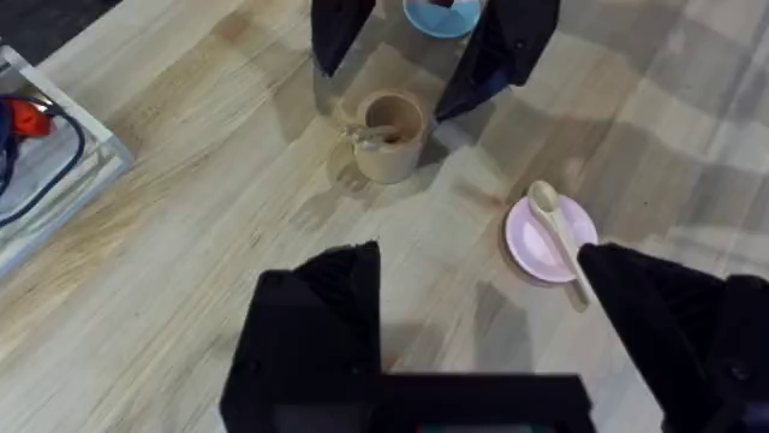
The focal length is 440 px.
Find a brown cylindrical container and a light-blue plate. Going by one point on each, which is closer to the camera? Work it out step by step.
Brown cylindrical container: at (388, 158), depth: about 33.9 cm
Light-blue plate: at (447, 23), depth: about 44.1 cm
Compare the depths: 33.9 < 44.1
Answer: brown cylindrical container
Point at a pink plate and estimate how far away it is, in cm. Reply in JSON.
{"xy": [532, 247], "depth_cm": 37.2}
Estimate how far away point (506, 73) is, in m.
0.287
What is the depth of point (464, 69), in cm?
28.7
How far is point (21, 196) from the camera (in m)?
0.346
